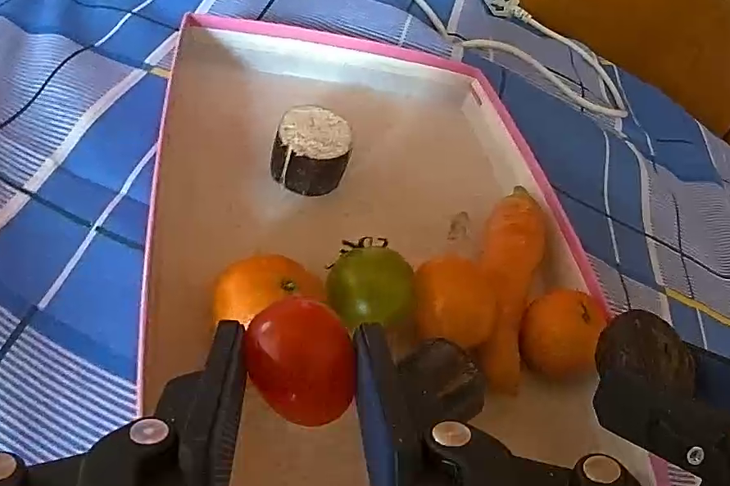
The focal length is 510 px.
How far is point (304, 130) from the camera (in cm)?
21.5
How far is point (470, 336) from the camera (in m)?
0.173
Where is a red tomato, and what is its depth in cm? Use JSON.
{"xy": [298, 344], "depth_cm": 10.7}
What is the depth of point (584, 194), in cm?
29.6
